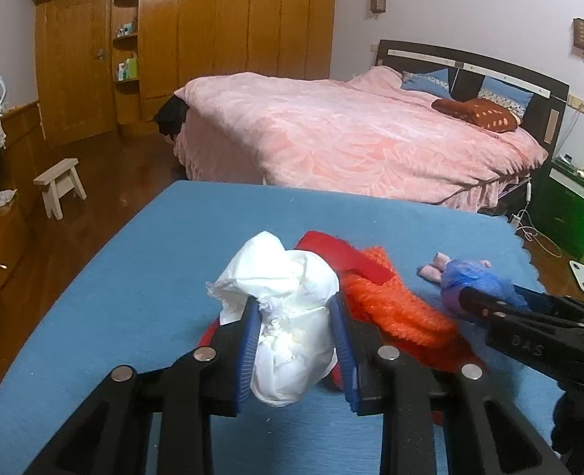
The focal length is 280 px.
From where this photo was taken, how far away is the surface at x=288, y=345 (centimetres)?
11.6 cm
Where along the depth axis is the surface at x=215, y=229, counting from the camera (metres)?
0.344 m
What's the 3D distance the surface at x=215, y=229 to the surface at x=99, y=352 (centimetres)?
20.5 cm
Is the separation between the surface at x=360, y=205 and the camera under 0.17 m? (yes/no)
no
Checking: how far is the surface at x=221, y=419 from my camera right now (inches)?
6.4 in
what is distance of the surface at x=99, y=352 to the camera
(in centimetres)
18.8 cm
